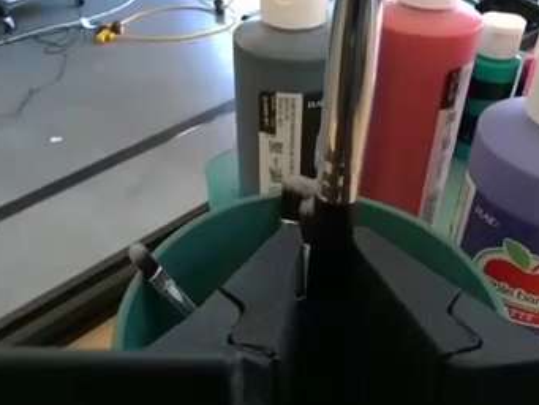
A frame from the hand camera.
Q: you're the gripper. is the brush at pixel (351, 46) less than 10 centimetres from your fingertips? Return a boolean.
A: true
